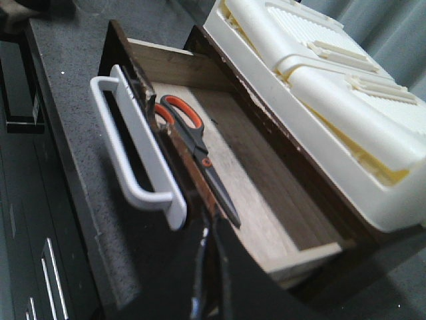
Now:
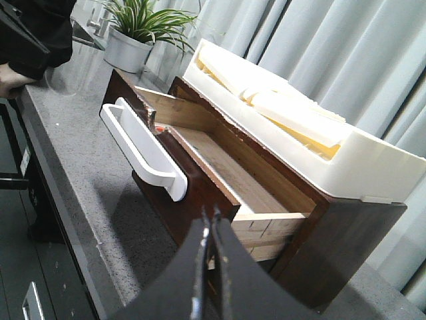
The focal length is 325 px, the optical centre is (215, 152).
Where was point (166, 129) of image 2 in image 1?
[166, 127]
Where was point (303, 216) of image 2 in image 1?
[340, 248]
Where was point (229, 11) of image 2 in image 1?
out of view
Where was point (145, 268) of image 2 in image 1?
[148, 265]
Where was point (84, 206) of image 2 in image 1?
[85, 185]
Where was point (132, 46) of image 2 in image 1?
out of view
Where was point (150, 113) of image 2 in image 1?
[148, 97]
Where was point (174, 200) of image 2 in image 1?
[172, 228]
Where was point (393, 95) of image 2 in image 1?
out of view
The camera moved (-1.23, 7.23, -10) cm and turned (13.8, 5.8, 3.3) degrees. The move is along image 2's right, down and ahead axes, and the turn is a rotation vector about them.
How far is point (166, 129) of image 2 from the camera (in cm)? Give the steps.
Same point in image 1: (166, 127)
Lens distortion: small
Without the rotation = (166, 127) rotated by (-13.8, -5.8, -3.3) degrees = (132, 210)
Parallax in y = 210 − 129 = 81 px
Pixels from centre = 210 − 152 = 58 px
Depth = (focal length × move down − pixels from centre × move ahead) ÷ parallax = (325 × 7.23 − 58 × (-10)) ÷ 81 = (2349.75 − (-580)) ÷ 81 = 2929.75 ÷ 81 = 36.2 cm
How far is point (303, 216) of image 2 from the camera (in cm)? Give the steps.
Same point in image 1: (340, 248)
Lens distortion: small
Without the rotation = (340, 248) rotated by (-13.8, -5.8, -3.3) degrees = (322, 329)
Parallax in y = 329 − 216 = 113 px
Pixels from centre = 329 − 152 = 177 px
Depth = (focal length × move down − pixels from centre × move ahead) ÷ parallax = (325 × 7.23 − 177 × (-10)) ÷ 113 = (2349.75 − (-1770)) ÷ 113 = 4119.75 ÷ 113 = 36.5 cm
